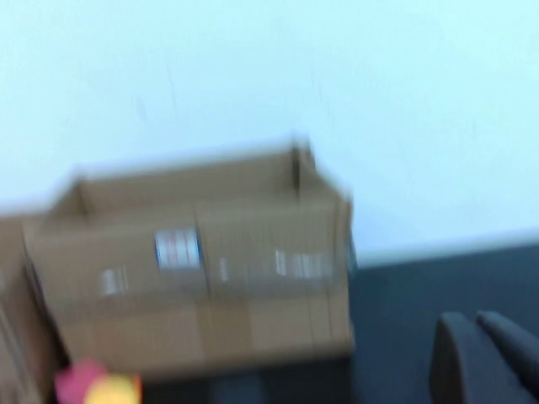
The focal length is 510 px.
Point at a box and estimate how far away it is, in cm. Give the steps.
Location: (154, 260)
Endpoints: (39, 286), (347, 245)
Span in pixels = sqrt((347 - 39)^2 + (286 - 245)^2) = 311 px
True span ≈ 27.5 cm
Depth = focal length * true span / span in pixels = 510 * 27.5 / 311 = 45.1 cm
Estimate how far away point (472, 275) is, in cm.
63.7
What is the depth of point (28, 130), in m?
0.59
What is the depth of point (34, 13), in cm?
54.1
